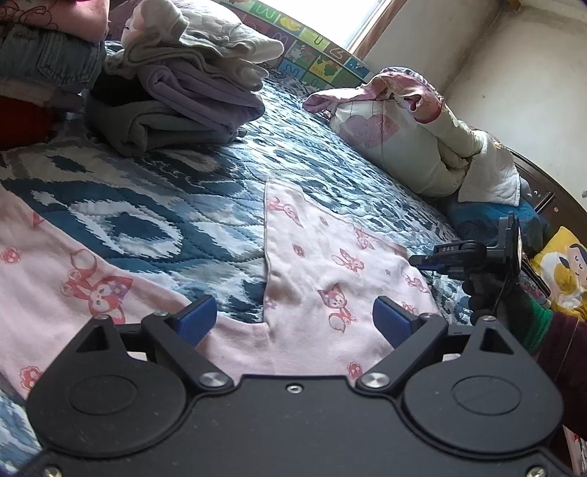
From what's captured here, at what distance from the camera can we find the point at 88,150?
0.677 ft

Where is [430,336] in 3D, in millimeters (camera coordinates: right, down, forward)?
(45, 33, 79)

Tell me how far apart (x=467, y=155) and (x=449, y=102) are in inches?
43.56

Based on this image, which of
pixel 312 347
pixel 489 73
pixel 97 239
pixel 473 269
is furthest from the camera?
pixel 489 73

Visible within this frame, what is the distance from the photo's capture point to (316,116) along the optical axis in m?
1.172

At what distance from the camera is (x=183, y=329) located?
0.323 feet

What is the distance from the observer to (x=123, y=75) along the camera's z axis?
21.3 centimetres

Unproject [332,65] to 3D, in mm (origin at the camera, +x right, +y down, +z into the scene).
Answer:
(237, -1080, 1481)

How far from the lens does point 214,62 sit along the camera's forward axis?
276 millimetres

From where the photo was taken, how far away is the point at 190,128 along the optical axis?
289mm

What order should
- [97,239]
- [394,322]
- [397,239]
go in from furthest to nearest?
1. [397,239]
2. [97,239]
3. [394,322]

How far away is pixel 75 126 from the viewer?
219 mm

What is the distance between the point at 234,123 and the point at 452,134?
837 mm

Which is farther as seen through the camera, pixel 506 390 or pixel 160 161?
pixel 160 161

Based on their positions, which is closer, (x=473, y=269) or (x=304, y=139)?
(x=473, y=269)

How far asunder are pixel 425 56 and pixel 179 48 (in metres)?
2.004

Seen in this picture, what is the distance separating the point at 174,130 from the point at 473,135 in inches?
44.31

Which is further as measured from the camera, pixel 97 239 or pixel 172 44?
pixel 172 44

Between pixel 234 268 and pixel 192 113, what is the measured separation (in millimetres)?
189

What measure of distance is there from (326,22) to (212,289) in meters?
1.871

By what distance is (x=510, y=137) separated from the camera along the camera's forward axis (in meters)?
1.190

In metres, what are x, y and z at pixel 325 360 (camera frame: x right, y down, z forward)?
(0.023, 0.090, 0.186)

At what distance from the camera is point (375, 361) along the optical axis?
21.2 cm
